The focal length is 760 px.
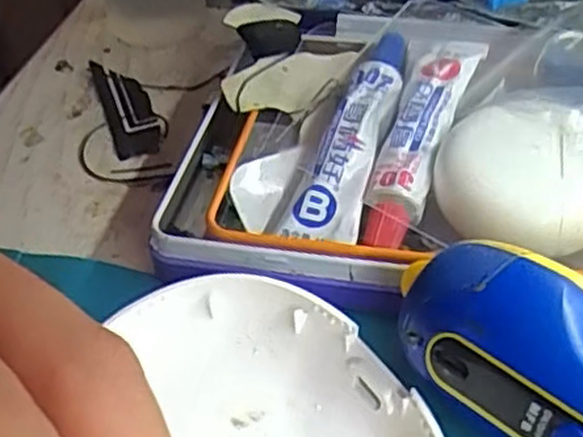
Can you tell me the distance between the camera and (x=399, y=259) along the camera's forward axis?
17.4 cm

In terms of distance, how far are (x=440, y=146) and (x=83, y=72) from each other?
13.6cm

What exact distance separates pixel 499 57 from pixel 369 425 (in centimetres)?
12.4

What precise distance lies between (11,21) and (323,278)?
60.6 cm

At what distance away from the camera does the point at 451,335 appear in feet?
0.46

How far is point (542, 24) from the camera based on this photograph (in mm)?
227

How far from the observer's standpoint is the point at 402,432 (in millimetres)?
151

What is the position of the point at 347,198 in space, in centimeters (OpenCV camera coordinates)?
(1.4, -0.5, 19.5)

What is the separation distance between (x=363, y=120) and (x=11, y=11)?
22.59 inches

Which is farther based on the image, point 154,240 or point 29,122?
point 29,122

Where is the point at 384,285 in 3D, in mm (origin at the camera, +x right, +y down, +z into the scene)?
(22, 16, 177)

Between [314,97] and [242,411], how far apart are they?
9.8 cm

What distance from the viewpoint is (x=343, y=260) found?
0.18 meters

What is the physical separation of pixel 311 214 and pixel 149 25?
129 mm

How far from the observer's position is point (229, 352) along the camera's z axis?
177mm

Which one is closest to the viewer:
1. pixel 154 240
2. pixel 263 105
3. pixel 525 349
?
pixel 525 349

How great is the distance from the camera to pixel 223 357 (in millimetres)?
177

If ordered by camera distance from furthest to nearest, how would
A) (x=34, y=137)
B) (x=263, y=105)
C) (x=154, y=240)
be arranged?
(x=34, y=137)
(x=263, y=105)
(x=154, y=240)

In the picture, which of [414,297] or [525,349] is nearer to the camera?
[525,349]

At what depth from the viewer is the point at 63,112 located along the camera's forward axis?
25.8cm

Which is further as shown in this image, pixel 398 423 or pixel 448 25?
pixel 448 25

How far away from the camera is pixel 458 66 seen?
0.723 feet

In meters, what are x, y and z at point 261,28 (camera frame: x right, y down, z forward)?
(-0.009, -0.059, 0.242)
